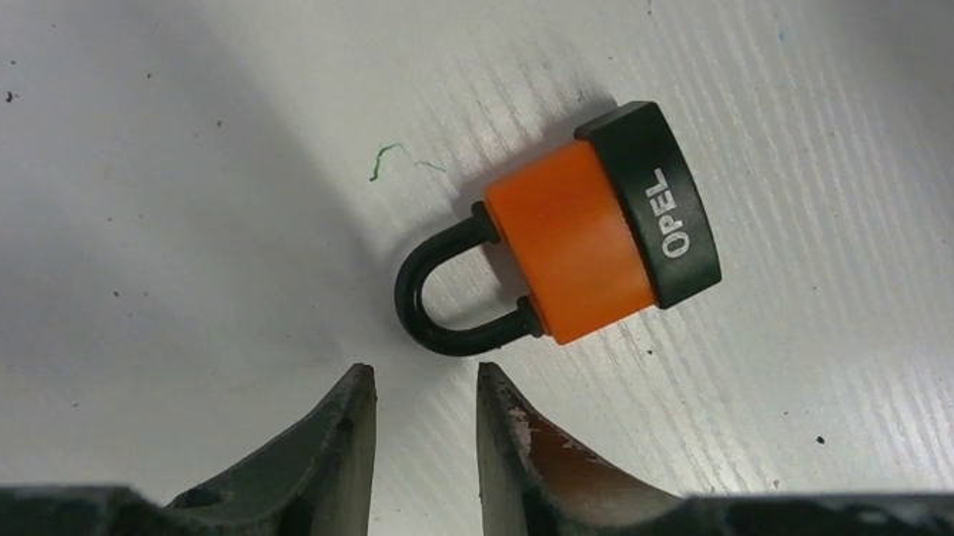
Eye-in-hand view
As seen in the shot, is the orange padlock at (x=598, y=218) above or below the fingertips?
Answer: above
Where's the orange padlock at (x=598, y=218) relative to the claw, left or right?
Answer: right
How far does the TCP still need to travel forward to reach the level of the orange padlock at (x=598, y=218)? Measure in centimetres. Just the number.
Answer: 1.7
